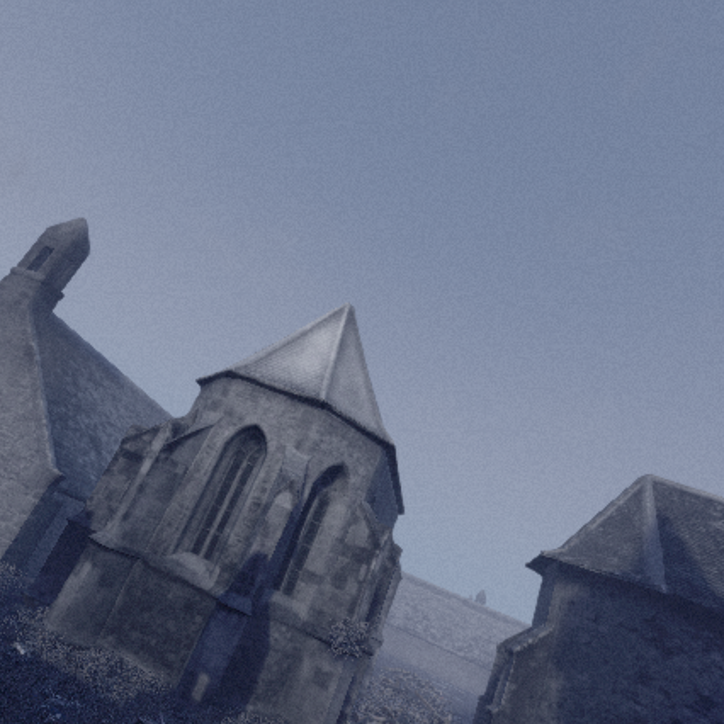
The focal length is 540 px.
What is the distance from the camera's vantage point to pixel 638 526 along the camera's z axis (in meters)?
19.2

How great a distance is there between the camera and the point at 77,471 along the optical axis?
20266mm

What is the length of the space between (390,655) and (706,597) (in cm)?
5262

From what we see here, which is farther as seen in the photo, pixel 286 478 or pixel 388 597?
pixel 388 597

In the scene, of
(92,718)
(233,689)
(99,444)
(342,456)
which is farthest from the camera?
(99,444)

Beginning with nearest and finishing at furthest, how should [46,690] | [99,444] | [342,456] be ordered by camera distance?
[46,690] < [342,456] < [99,444]

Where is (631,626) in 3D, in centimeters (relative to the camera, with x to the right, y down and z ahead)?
(804, 791, 1685)

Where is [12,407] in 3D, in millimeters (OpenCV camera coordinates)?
(-12552, 1624, 19345)

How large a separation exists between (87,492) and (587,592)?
17.9m

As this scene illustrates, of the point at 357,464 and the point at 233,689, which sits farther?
the point at 357,464

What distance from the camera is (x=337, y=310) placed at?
748 inches

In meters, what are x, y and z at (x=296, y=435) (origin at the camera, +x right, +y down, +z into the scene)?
(-1.78, 1.99, 14.70)

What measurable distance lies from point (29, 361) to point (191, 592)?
12302 millimetres

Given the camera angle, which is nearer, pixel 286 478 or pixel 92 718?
pixel 92 718

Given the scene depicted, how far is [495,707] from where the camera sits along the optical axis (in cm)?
1745

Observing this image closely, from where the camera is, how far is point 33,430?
18.7 metres

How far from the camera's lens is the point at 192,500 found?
14111mm

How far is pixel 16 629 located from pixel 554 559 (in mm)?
16473

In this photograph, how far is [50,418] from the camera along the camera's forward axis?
65.3 feet

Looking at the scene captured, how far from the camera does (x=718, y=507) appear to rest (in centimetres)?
2048

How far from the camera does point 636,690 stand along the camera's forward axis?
15936 millimetres

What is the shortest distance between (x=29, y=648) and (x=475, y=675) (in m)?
60.5

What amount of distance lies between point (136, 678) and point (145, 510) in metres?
3.65
